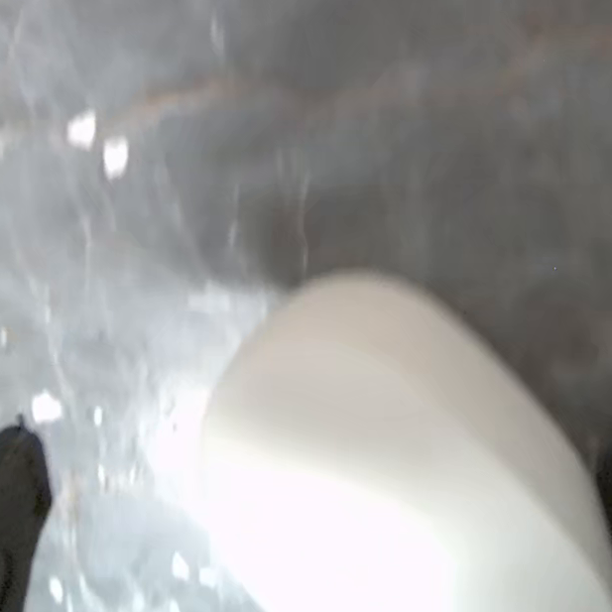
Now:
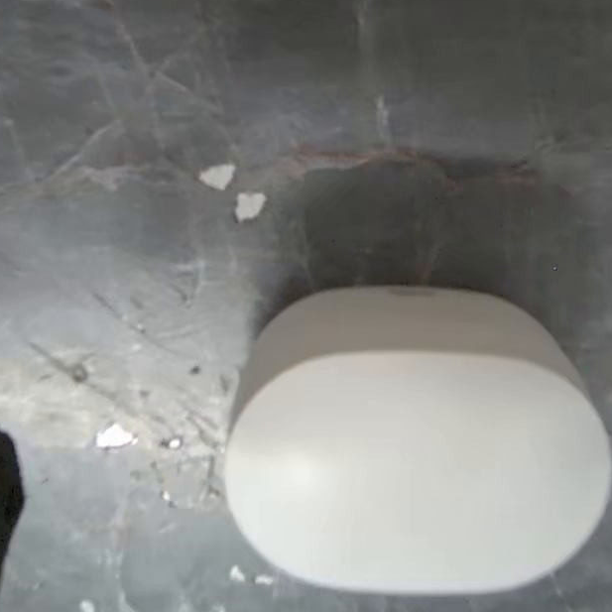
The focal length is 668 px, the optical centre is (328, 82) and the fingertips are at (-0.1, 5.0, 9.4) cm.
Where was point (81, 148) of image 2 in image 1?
out of view
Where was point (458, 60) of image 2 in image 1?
out of view
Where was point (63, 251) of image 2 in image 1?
out of view
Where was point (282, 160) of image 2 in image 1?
[135, 105]
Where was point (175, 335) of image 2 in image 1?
[76, 299]
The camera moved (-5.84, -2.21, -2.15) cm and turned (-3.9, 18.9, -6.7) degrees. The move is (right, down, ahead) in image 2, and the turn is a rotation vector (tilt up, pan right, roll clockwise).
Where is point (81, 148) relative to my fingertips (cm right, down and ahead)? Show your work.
Same point in image 1: out of view, so can't triangulate
Depth by eye ≈ 11.6 cm
Right of the camera = (x - centre x) × depth / focal length = (81 - 328) × 11.6 / 668 = -4.3 cm
Down from the camera = (y - centre y) × depth / focal length = (148 - 82) × 11.6 / 668 = 1.1 cm
From the fingertips = (right, down, depth) - fingertips = (-4.3, 1.1, 11.6) - (-0.1, 5.0, 9.4) = (-4.2, -3.9, 2.2) cm
Would closing now pinch that exact spot? no
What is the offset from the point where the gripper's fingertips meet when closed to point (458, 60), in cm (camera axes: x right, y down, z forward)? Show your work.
Same point in image 1: out of view, so can't triangulate
Depth by eye ≈ 11.3 cm
Right of the camera = (x - centre x) × depth / focal length = (458 - 328) × 11.3 / 668 = 2.2 cm
Down from the camera = (y - centre y) × depth / focal length = (60 - 82) × 11.3 / 668 = -0.4 cm
From the fingertips = (right, down, depth) - fingertips = (2.2, -0.4, 11.3) - (-0.1, 5.0, 9.4) = (2.3, -5.4, 1.9) cm
Would closing now pinch that exact spot? no
